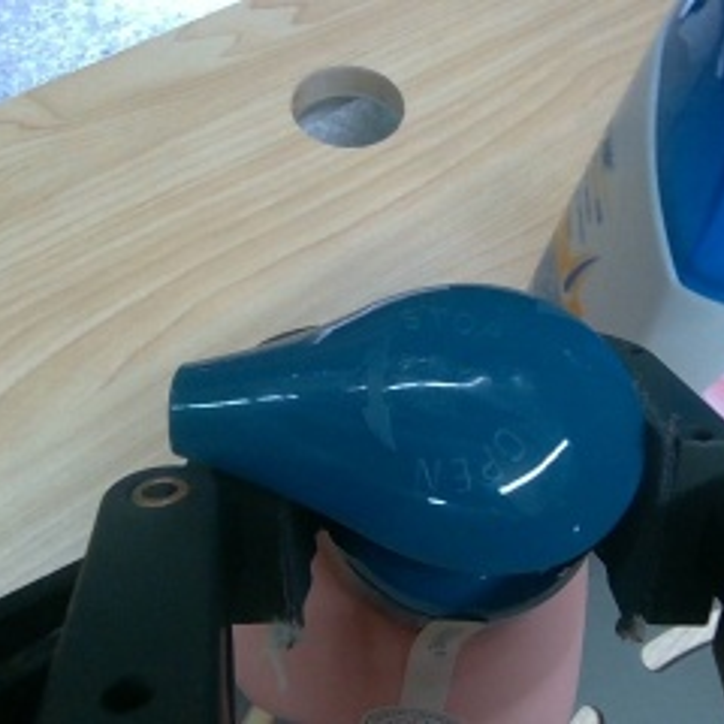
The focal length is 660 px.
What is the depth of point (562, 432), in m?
0.076
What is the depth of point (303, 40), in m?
0.307
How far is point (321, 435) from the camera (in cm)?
7.7
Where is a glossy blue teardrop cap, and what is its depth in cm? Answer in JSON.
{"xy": [435, 417], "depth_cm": 7.6}
